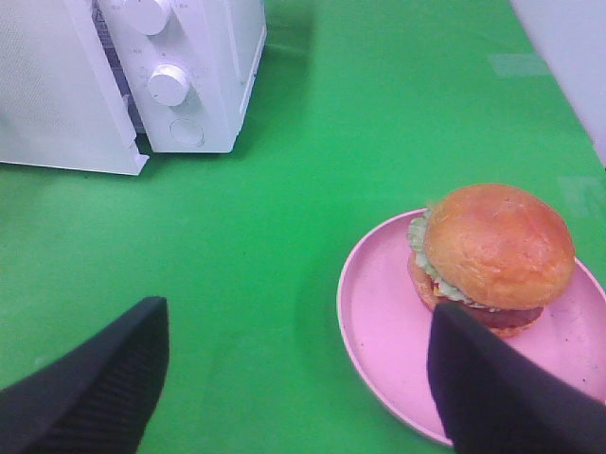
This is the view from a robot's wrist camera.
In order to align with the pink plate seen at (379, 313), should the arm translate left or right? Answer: Looks like right.
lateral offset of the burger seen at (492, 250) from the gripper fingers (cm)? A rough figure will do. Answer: My estimate is 13cm right.
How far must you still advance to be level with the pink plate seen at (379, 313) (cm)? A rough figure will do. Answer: About 24cm, forward only.
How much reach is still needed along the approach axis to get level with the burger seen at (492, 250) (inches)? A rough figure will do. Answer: The burger seen at (492, 250): 7in.
